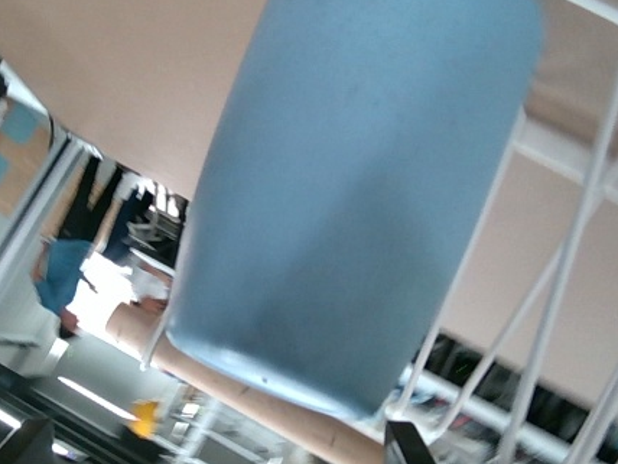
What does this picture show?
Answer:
A tilted, nearly upside-down view of a room shows a large blue chair-like seat with white metal legs close to the camera, with people and bright lights in the background.
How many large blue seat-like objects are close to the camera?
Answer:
Just one.
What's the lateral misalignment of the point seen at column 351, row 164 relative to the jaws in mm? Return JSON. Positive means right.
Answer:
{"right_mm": 31}
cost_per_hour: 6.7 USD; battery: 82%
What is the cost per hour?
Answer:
The cost per hour is 6.7 USD.
